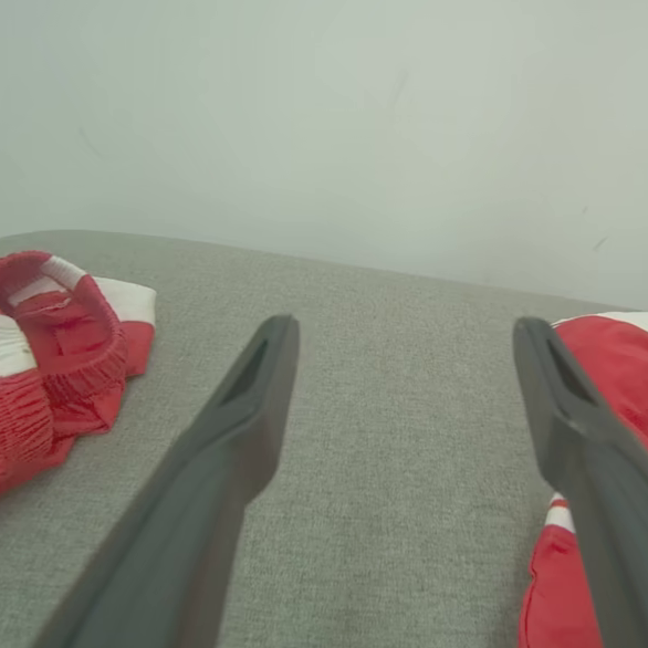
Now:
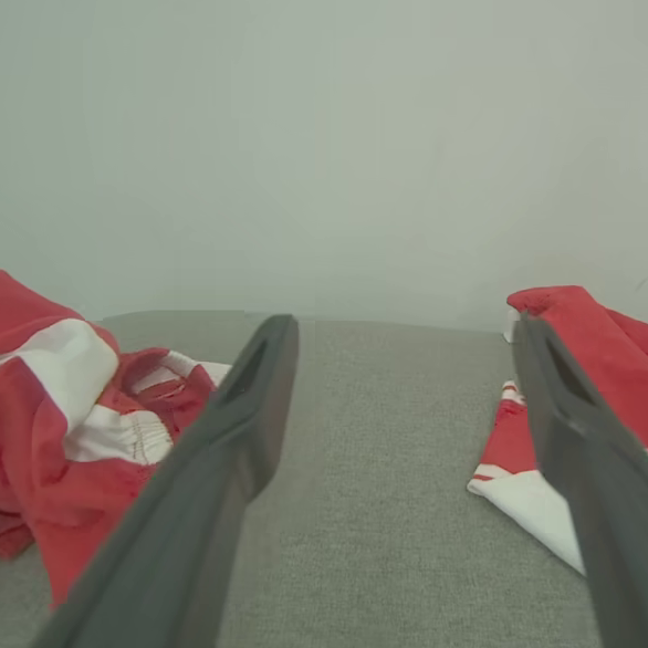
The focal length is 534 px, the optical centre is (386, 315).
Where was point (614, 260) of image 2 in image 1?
[574, 214]
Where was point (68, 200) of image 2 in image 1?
out of view
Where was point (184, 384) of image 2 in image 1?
[70, 297]
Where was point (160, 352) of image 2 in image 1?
[40, 256]
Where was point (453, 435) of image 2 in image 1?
[385, 375]
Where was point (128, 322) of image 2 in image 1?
[35, 239]
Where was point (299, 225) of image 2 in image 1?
[242, 151]
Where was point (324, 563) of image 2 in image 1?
hidden
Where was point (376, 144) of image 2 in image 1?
[331, 66]
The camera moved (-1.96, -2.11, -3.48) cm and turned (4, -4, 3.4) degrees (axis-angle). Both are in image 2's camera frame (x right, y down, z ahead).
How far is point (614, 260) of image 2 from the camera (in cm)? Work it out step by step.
Match in image 1: (574, 214)
Lens distortion: small
Without the rotation = (574, 214) rotated by (-4, 4, -3.4) degrees = (609, 238)
Shift in y = 238 - 260 = -22 px
Pixels from centre = 238 - 315 = -77 px
Depth = (focal length × move down - pixels from centre × move ahead) / shift = (534 × (-2.11) - (-77) × (-3.48)) / (-22) = (-1126.74 - 267.96) / (-22) = -1394.7 / (-22) = 63.4 cm
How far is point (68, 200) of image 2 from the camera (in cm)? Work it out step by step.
Match in image 1: out of view, so can't triangulate
Estimated depth ≈ 61.4 cm
